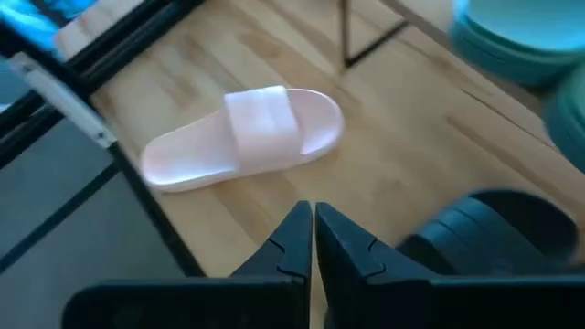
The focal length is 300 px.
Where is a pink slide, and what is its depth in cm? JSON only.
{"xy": [277, 127], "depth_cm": 32.9}
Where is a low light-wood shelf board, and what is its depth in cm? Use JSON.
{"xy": [443, 138], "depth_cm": 33.7}
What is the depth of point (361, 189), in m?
0.338
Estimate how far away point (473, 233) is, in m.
0.254
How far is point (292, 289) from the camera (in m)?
0.035
